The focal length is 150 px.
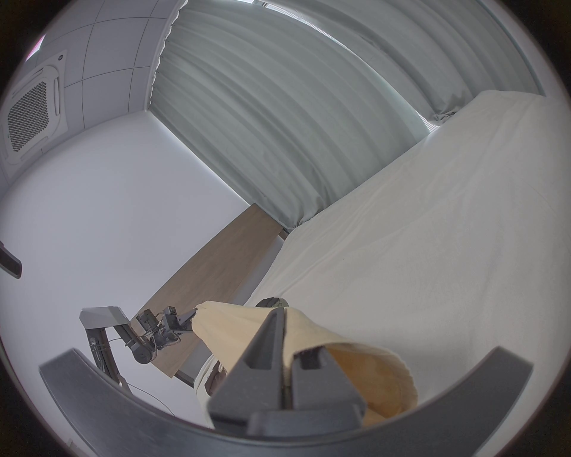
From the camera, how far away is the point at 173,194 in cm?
115.6

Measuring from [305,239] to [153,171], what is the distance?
4.953ft

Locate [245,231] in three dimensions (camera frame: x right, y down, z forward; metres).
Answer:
(-0.347, 0.023, 1.308)

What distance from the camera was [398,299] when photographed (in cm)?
26.1

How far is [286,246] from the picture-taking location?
1.284 m

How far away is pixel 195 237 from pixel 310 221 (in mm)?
954

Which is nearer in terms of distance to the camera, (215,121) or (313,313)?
(313,313)

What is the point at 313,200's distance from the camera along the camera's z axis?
1.251 meters

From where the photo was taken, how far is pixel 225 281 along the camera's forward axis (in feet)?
3.317

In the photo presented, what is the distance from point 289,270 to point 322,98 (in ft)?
3.548

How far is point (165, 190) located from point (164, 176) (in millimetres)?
171

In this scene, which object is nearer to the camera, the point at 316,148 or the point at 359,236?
the point at 359,236

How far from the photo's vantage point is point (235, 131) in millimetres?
1154

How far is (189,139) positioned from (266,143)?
0.916 meters

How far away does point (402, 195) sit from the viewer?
1.654 ft

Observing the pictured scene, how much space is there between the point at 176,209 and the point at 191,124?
89.5 cm

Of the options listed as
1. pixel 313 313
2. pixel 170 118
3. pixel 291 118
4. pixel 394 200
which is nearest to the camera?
pixel 313 313

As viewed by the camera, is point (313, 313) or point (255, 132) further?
point (255, 132)

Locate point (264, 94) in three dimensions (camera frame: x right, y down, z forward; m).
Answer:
(-0.150, -0.963, 0.882)

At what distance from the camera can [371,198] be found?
0.710 metres

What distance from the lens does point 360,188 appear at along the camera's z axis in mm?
955

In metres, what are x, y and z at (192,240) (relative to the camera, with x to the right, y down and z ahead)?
(-0.720, 0.090, 1.089)

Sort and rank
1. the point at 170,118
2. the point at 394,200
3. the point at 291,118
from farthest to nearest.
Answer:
the point at 170,118, the point at 291,118, the point at 394,200
